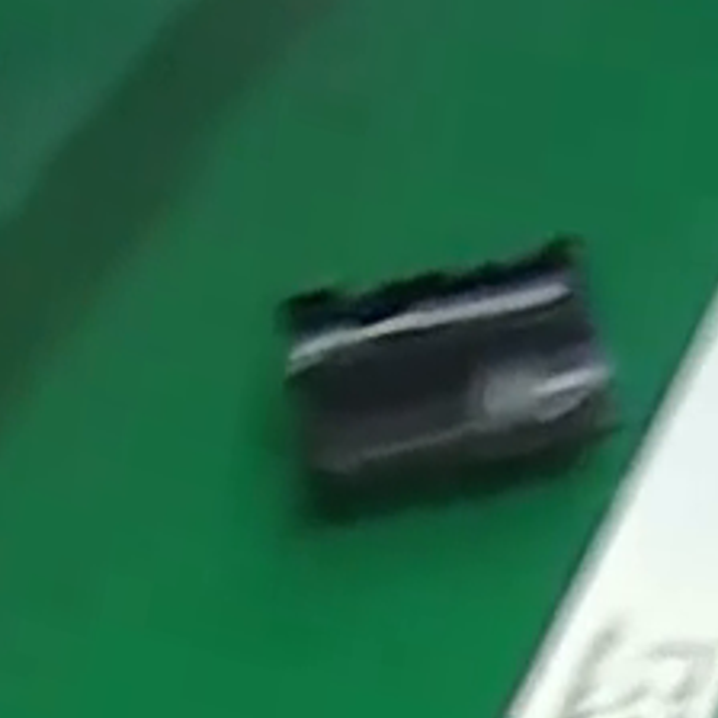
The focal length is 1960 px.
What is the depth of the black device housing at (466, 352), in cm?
50.3
